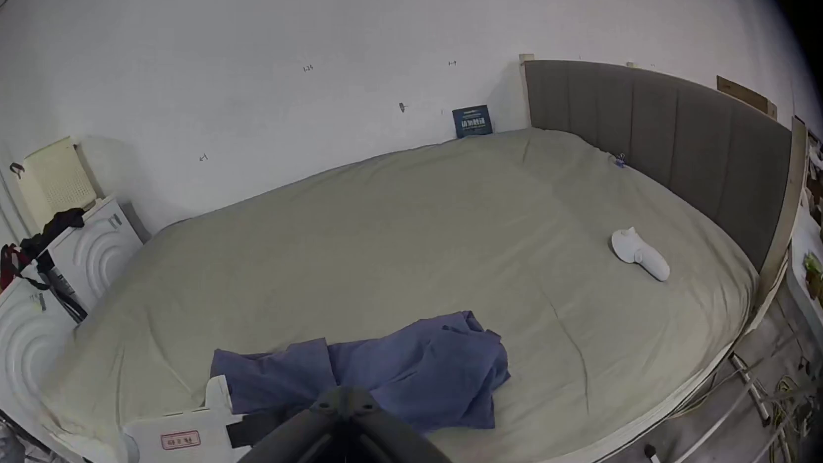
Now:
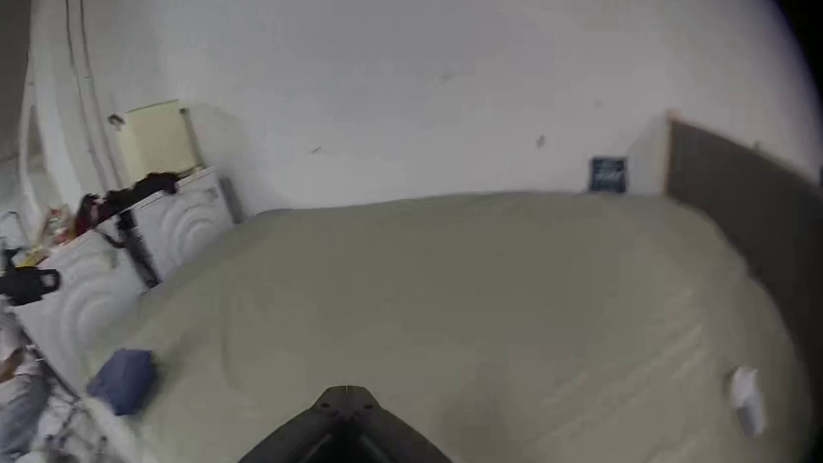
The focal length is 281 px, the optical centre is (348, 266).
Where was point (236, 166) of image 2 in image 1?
[133, 189]
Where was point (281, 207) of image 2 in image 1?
[181, 219]
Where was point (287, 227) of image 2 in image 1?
[189, 233]
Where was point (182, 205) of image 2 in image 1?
[90, 237]
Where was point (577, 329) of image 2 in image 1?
[437, 241]
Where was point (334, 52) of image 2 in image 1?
[207, 64]
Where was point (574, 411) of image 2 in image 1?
[443, 299]
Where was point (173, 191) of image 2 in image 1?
[81, 224]
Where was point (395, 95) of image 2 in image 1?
[265, 92]
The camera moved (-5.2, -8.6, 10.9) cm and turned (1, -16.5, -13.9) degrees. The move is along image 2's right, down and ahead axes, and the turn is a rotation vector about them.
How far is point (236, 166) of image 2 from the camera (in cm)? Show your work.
Same point in image 1: (133, 189)
Lens distortion: too large to triangulate
Depth by eye ≈ 148.2 cm
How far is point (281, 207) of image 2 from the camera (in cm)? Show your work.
Same point in image 1: (181, 219)
Lens distortion: too large to triangulate
Depth by eye ≈ 151.3 cm
